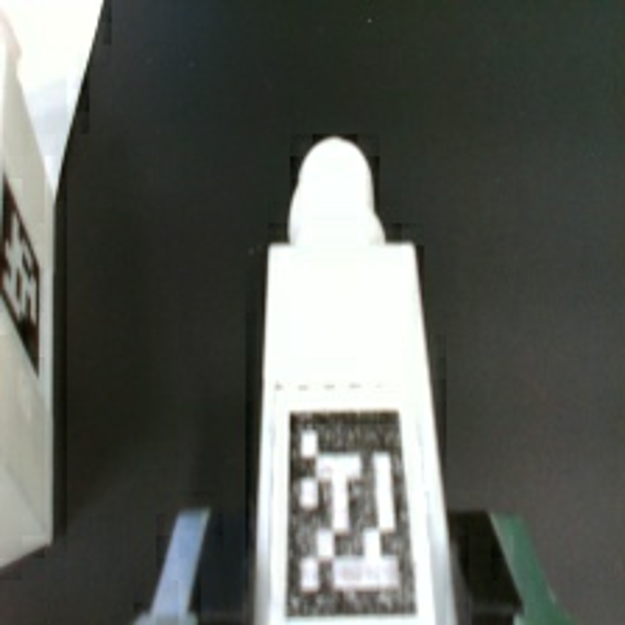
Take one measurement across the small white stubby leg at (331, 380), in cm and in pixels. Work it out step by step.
Real size: about 2.7 cm
Endpoints: (263, 380), (428, 380)
Size in pixels = 428 - 263 = 165 px
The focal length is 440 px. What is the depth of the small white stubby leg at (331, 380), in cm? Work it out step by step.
Distance = focal length * real size / size in pixels = 440 * 2.7 / 165 = 7.2 cm
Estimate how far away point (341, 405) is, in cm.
6.9
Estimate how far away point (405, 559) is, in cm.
6.2
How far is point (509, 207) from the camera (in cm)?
13.8
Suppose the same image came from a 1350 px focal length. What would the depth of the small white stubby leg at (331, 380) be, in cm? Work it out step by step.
Distance = focal length * real size / size in pixels = 1350 * 2.7 / 165 = 22.1 cm
